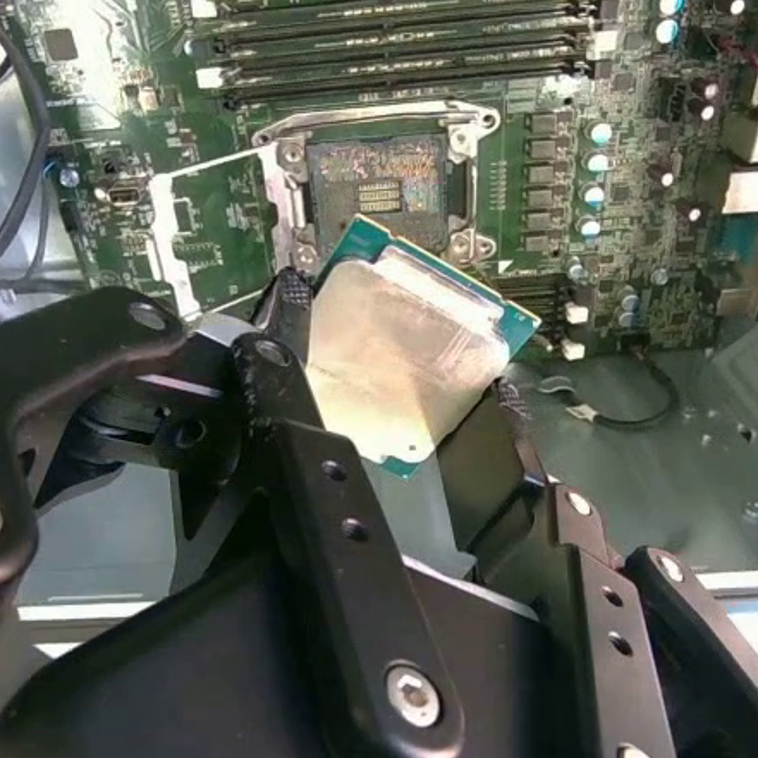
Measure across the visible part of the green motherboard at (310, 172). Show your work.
Real span ≈ 28.1 cm
Opposite edges: (54, 172), (736, 172)
Span in the image = 736 - 54 = 682 px
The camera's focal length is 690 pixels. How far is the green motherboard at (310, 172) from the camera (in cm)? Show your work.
Depth = focal length × real span / span in the image = 690 × 28.1 / 682 = 28.4 cm
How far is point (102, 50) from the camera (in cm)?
26.7
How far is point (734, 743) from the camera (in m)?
0.088
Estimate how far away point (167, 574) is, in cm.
24.4
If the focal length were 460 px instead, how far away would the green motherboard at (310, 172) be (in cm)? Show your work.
Depth = focal length × real span / span in the image = 460 × 28.1 / 682 = 19.0 cm
